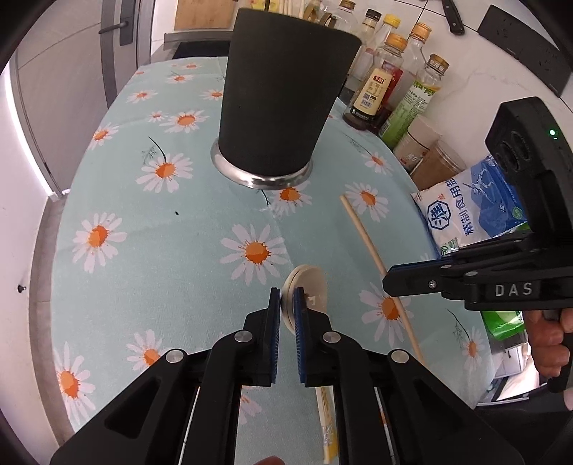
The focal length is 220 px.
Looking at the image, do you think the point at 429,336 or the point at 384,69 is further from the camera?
the point at 384,69

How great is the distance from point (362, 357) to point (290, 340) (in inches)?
3.72

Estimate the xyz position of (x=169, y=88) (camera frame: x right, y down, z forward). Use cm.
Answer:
(-22.1, -28.0, 29.7)

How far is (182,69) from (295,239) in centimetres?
50.5

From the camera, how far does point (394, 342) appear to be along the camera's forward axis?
0.17 meters

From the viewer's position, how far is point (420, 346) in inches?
6.69

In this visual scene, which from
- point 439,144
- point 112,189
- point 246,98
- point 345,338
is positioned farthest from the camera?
point 439,144

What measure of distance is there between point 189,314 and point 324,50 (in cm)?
21.1

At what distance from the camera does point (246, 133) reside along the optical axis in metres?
0.18

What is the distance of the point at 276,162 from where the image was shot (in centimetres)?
20.4

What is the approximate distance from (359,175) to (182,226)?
223 mm

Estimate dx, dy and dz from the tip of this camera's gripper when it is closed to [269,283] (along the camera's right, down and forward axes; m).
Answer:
(-0.014, 0.000, 0.039)

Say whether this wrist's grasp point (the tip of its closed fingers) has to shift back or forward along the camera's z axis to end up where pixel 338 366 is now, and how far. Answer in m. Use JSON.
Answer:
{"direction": "back", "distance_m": 0.065}

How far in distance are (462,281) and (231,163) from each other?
21.8 centimetres

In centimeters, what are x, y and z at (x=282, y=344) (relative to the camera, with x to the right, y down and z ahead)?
(-0.4, 7.7, 14.7)

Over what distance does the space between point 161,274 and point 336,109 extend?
418 mm

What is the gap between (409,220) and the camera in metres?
0.26

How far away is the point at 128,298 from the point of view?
0.431 feet

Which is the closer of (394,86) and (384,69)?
(384,69)

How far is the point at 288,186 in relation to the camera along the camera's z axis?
0.751 feet

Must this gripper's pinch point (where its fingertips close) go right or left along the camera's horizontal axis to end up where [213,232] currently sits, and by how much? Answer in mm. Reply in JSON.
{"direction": "left", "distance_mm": 62}

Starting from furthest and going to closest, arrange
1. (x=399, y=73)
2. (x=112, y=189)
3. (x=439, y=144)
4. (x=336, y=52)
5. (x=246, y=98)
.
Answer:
(x=399, y=73) → (x=439, y=144) → (x=112, y=189) → (x=246, y=98) → (x=336, y=52)

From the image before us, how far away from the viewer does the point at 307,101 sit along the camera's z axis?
0.15 m

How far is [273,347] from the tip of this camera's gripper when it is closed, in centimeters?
5.4

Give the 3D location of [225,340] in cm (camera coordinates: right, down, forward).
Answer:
(-2.4, 3.9, 7.7)

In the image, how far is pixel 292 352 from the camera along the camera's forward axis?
0.15m

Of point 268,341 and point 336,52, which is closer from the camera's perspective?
point 268,341
